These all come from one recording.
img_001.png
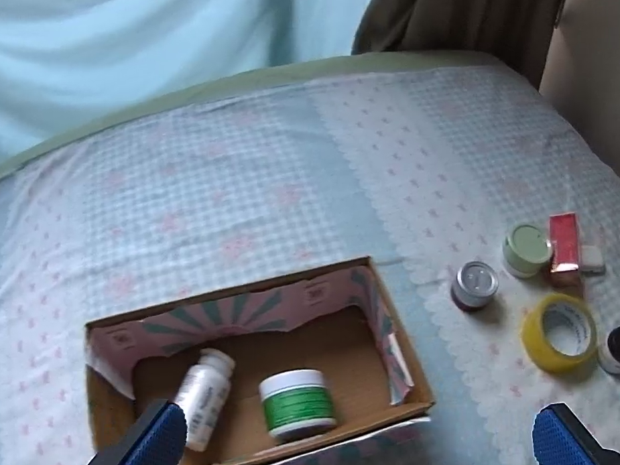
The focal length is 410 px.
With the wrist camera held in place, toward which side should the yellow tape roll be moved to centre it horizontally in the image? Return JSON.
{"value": "left"}
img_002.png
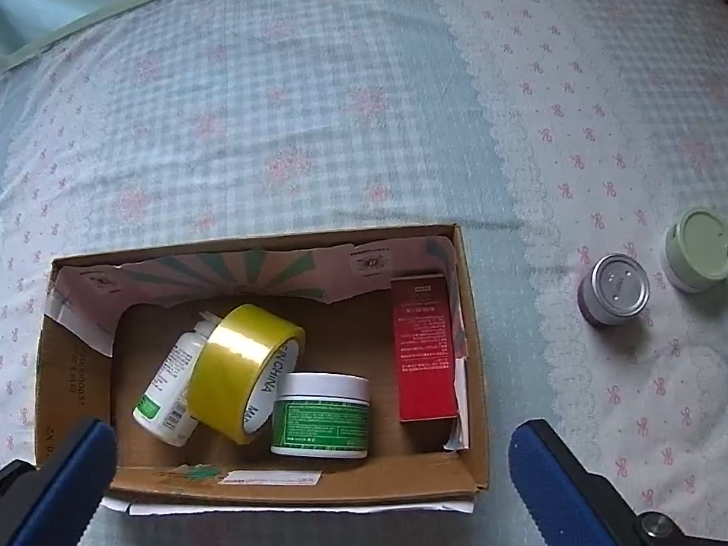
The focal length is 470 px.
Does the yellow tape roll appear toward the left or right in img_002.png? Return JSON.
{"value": "left"}
